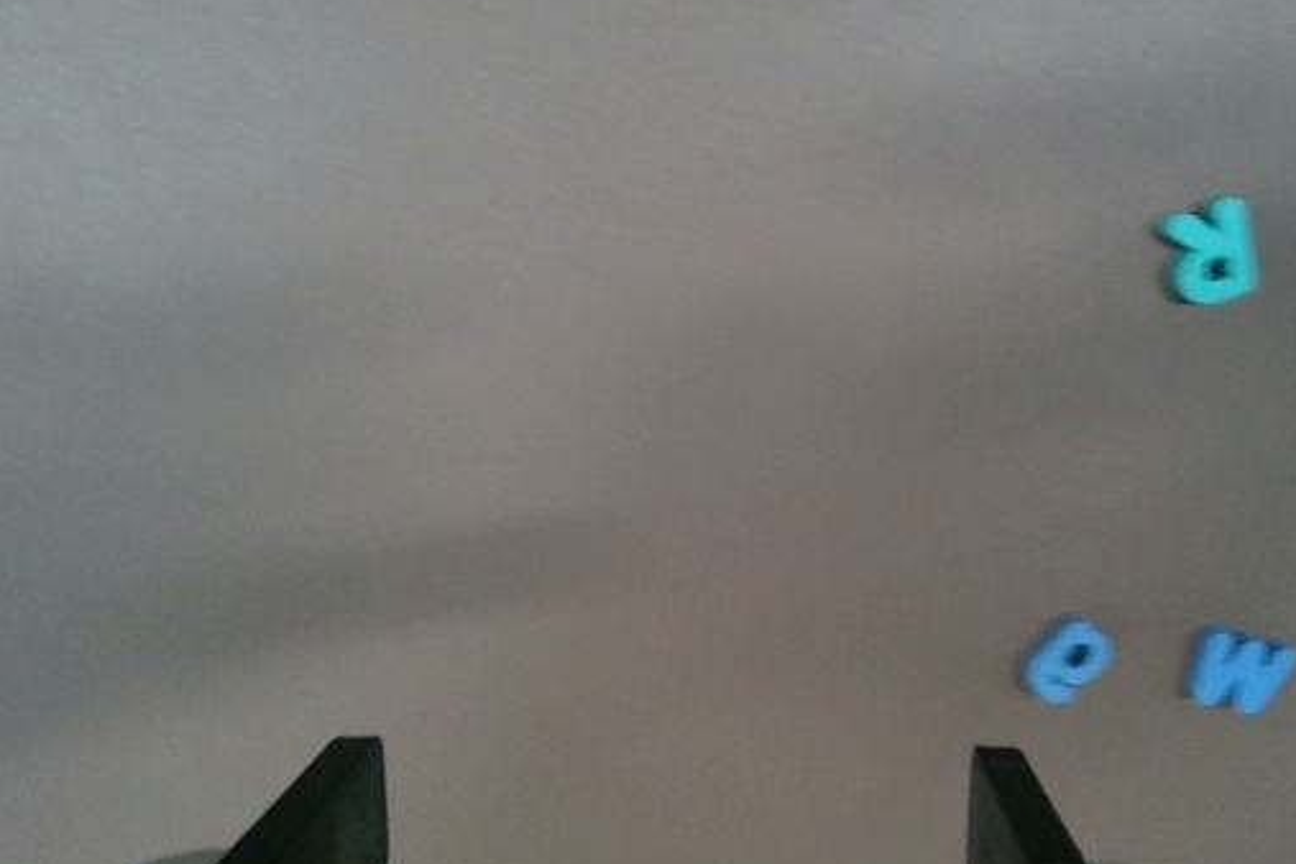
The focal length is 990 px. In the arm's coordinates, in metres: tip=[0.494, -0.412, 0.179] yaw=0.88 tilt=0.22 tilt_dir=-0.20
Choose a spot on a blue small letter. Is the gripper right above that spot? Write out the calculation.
Blue small letter: pixel (1067, 663)
Where the gripper would land: (655, 453)
Error right in the image ≈ 0.155 m
Error up in the image ≈ -0.092 m
Image right, in the arm's axes = (cos(yaw), sin(yaw)) = (cos(0.88), sin(0.88)) = (0.637, 0.771)
Image up, in the arm's axes = (-sin(yaw), cos(yaw)) = (-0.771, 0.637)
Move = error right · image right + error up · image up = 0.155 · (0.637, 0.771) + (-0.092) · (-0.771, 0.637) = (0.170, 0.061) m
Goal = tip + move = (0.494, -0.412) + (0.170, 0.061) = (0.664, -0.351) m
Distance to move = √(0.170² + 0.061²) = 0.181 m
Lined up (within 0.02 m)? 0.181 ≥ 0.02, so no
